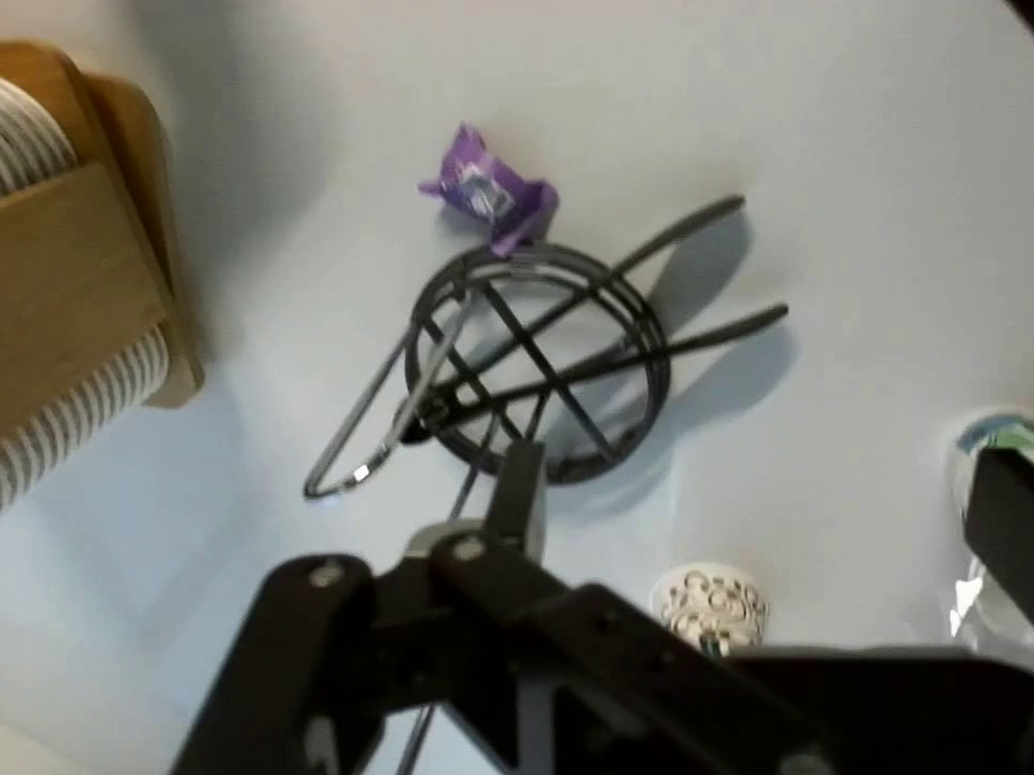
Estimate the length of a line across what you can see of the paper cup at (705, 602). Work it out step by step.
Actual span ≈ 8.1 cm
Edges: (659, 579), (762, 631)
Span in the image = √((762 - 659)² + (631 - 579)²) = 115 px
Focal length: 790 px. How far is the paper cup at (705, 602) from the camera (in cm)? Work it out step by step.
Distance = focal length · actual span / span in the image = 790 · 8.1 / 115 = 55.6 cm
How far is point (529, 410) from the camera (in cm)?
52.2
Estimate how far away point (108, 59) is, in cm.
44.6
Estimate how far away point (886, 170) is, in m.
0.425
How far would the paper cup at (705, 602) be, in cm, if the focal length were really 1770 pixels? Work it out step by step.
Distance = focal length · actual span / span in the image = 1770 · 8.1 / 115 = 124.7 cm
